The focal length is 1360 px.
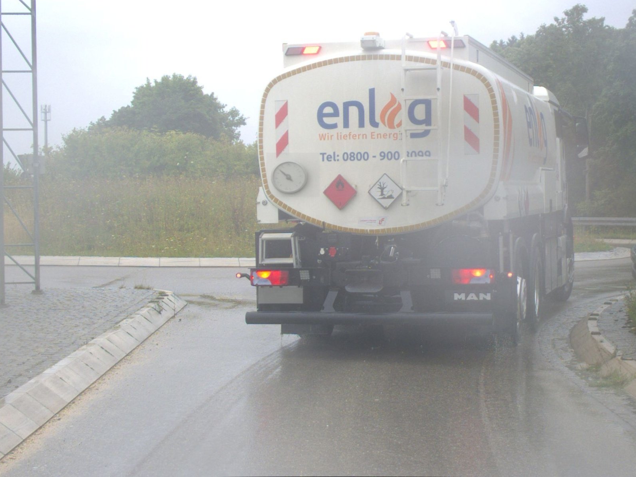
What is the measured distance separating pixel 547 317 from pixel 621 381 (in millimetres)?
932

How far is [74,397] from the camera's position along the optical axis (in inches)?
395

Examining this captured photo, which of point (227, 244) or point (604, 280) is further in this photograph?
point (227, 244)

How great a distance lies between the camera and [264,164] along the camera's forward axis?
12991 mm

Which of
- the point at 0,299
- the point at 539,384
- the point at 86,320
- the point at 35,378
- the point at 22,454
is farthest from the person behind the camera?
the point at 0,299

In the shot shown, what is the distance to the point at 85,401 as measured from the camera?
400 inches

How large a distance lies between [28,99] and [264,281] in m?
6.46

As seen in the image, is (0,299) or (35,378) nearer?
(35,378)

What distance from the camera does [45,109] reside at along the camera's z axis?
17.9 m

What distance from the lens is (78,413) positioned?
31.8 feet

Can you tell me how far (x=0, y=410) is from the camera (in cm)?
879

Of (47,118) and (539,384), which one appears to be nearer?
(539,384)

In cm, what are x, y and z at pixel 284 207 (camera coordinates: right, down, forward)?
(-33, -29, 1304)

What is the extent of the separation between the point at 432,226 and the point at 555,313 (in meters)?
1.38

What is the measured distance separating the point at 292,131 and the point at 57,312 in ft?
13.1

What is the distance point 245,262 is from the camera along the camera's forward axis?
1297cm

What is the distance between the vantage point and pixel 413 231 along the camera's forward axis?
12654mm

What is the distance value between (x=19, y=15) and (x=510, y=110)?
7.86 metres

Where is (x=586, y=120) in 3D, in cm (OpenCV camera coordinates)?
(245, -107, 1239)

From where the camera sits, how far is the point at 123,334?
13347mm

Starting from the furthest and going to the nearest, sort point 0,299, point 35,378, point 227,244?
point 0,299, point 227,244, point 35,378

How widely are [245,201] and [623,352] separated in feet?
12.4

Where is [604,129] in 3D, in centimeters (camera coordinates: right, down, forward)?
(261, -98, 1237)
